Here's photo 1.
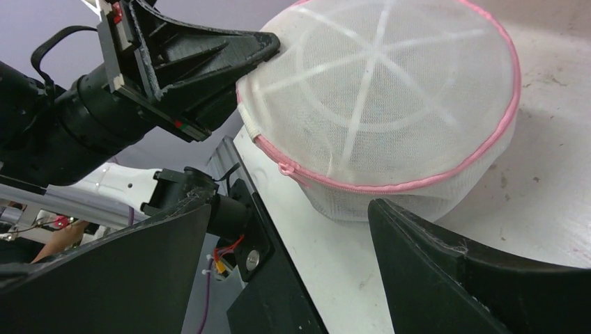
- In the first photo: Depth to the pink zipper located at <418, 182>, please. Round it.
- 16 cm
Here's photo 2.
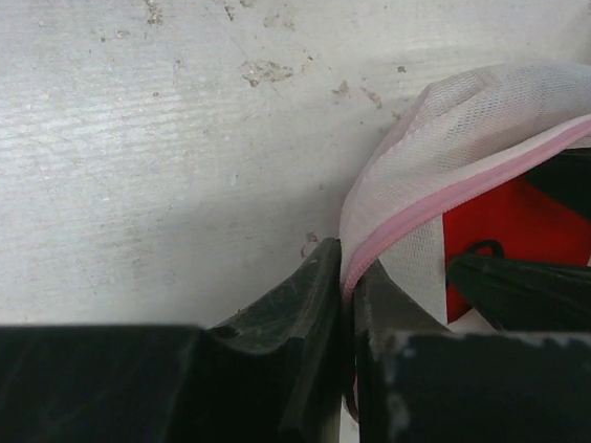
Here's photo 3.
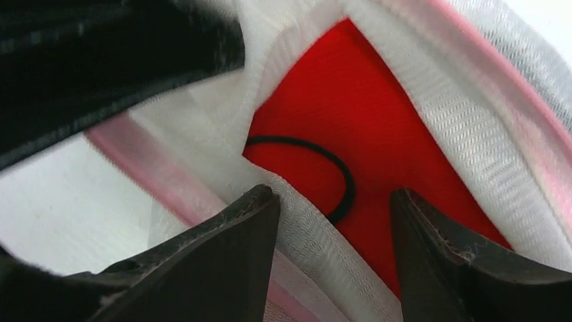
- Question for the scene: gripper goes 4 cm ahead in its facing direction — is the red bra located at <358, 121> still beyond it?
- no
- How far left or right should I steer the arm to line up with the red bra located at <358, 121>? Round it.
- 1 cm right
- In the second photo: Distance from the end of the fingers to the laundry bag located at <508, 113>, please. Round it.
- 7 cm
